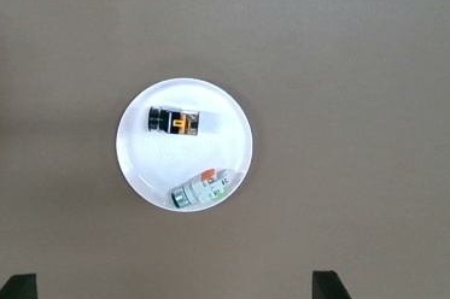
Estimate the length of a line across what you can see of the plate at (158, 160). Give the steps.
Actual size ≈ 18.4 cm
Edge pixels: (116, 145), (251, 145)
Apparent size = 251 - 116 = 135 px
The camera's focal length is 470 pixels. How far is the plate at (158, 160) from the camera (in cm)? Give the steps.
Depth = focal length × actual size / apparent size = 470 × 18.4 / 135 = 64.1 cm
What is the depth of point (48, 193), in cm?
66.4
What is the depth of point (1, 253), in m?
0.677
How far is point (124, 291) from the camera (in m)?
0.681
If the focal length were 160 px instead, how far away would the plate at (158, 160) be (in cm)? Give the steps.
Depth = focal length × actual size / apparent size = 160 × 18.4 / 135 = 21.8 cm
